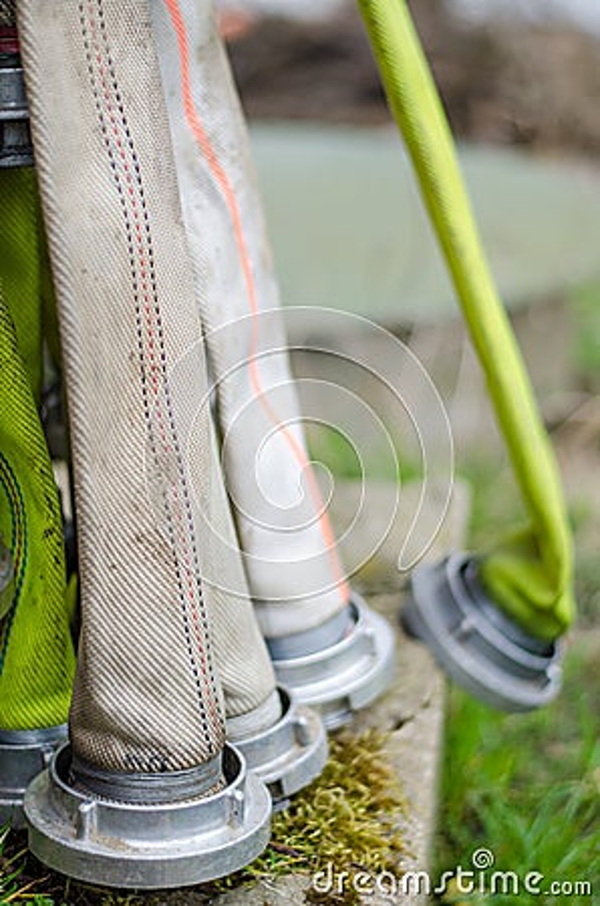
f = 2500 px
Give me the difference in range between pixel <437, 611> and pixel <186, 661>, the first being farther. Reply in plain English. The distance from the camera to pixel <437, 611> minus the distance to pixel <186, 661> comes out to 33 centimeters.
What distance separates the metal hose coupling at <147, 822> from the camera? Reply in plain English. The camera is separated from the metal hose coupling at <147, 822> by 122 centimeters.
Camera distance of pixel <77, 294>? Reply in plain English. As far as I can tell, pixel <77, 294> is 121 centimeters from the camera.
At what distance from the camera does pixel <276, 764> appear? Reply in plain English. Pixel <276, 764> is at a depth of 134 centimeters.
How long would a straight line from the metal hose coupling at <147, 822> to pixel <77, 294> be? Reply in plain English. The distance from the metal hose coupling at <147, 822> to pixel <77, 294> is 26 centimeters.
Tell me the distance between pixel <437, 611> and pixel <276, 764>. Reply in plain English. Between pixel <437, 611> and pixel <276, 764>, the distance is 24 centimeters.
